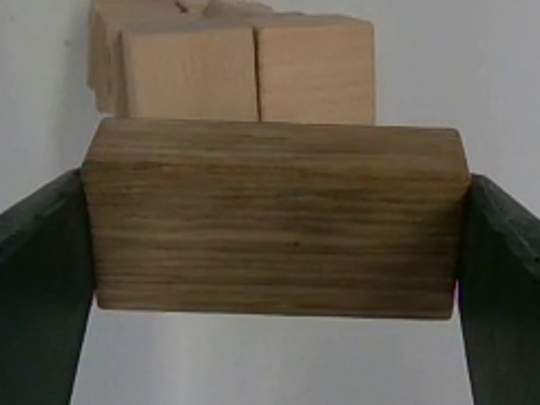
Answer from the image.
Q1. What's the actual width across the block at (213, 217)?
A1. 31 millimeters

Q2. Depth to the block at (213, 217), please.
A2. 134 millimeters

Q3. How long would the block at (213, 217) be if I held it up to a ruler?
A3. 57 millimeters

